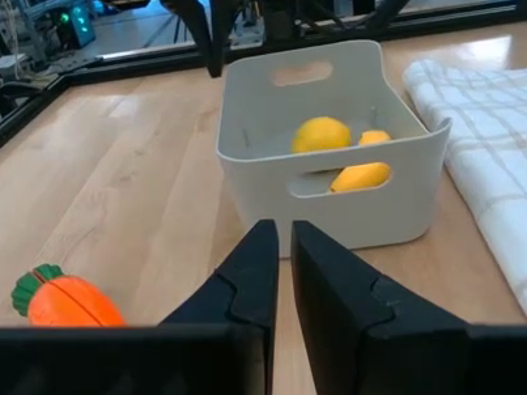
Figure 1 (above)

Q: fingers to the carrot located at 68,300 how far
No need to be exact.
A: approx. 18 cm
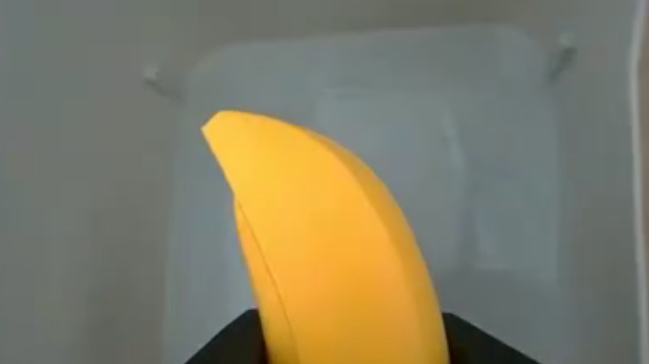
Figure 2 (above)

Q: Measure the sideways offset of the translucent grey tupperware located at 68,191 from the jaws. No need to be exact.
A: 7 cm left
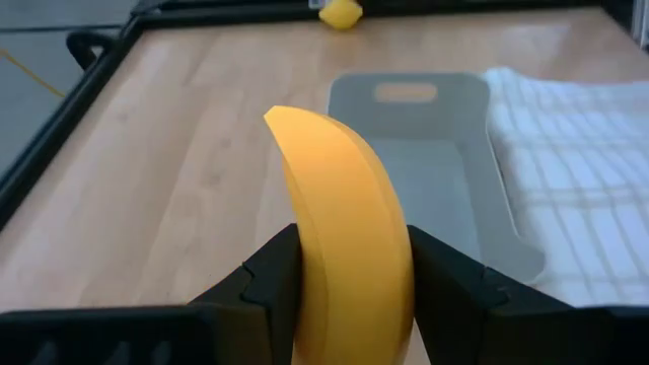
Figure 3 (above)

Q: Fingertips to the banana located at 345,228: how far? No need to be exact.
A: approx. 3 cm
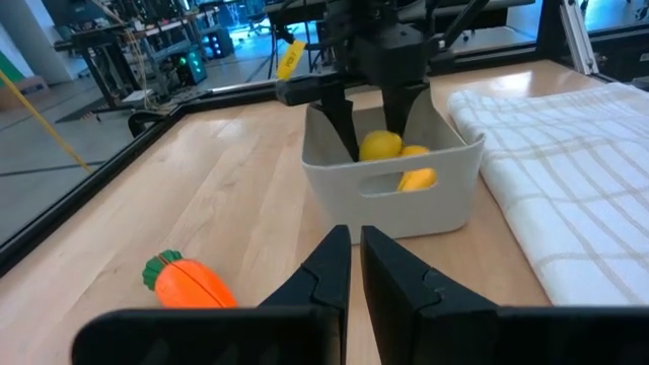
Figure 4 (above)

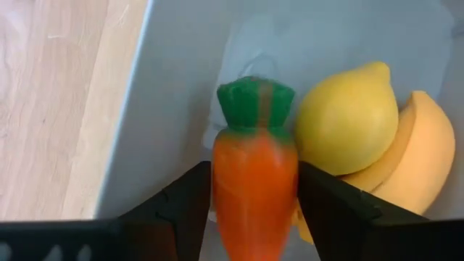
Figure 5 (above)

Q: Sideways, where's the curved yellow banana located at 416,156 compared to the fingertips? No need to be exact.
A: 7 cm right
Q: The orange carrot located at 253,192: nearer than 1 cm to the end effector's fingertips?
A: no
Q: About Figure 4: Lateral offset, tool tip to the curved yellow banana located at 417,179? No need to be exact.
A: 6 cm right
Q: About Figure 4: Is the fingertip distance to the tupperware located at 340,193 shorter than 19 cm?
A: yes
